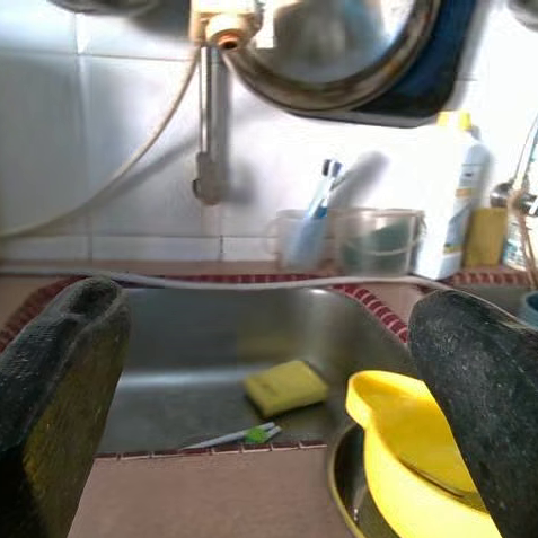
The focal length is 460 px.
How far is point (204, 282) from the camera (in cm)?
59.9
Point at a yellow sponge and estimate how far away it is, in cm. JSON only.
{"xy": [288, 386], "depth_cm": 60.5}
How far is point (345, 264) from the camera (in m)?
0.620
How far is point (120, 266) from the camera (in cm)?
63.6
